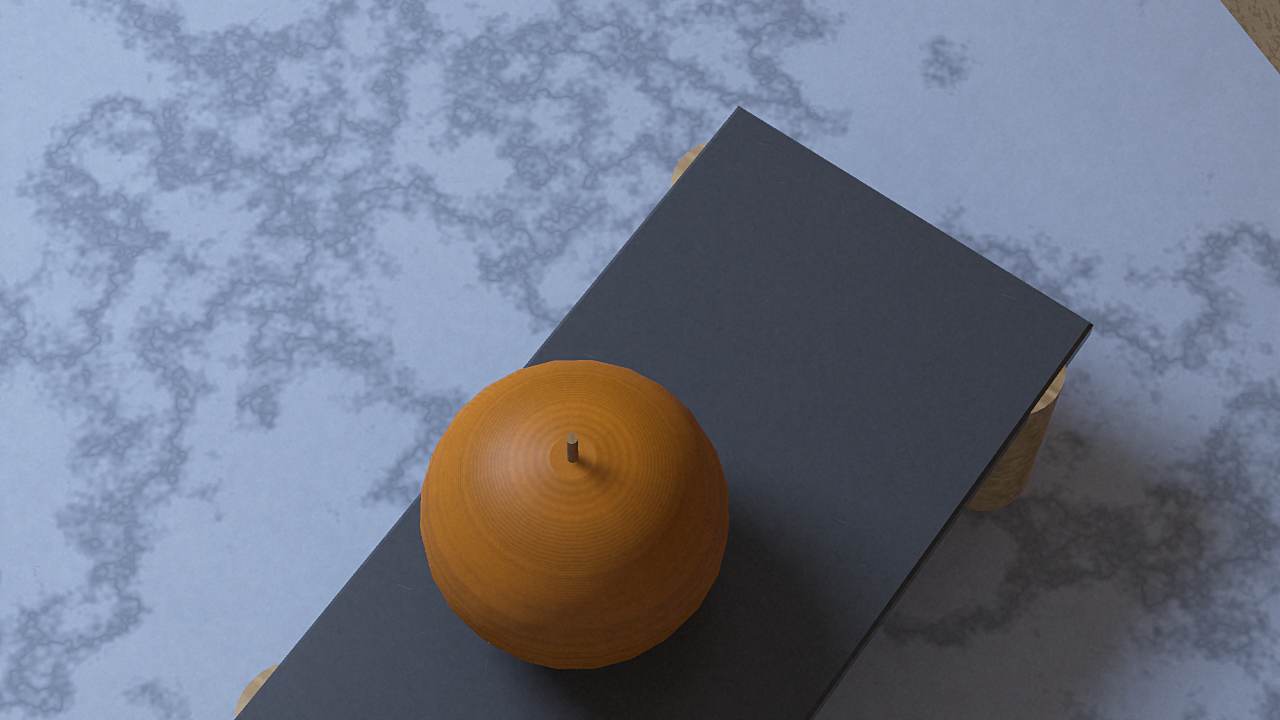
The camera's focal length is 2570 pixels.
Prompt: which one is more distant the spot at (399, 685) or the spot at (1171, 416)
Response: The spot at (1171, 416).

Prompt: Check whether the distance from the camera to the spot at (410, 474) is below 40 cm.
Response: No.

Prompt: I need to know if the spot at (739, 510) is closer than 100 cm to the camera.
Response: Yes.

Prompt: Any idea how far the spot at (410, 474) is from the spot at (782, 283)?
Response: Around 12 cm.

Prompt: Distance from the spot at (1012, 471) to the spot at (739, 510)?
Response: Around 9 cm.

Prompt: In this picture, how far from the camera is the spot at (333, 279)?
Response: Around 71 cm.

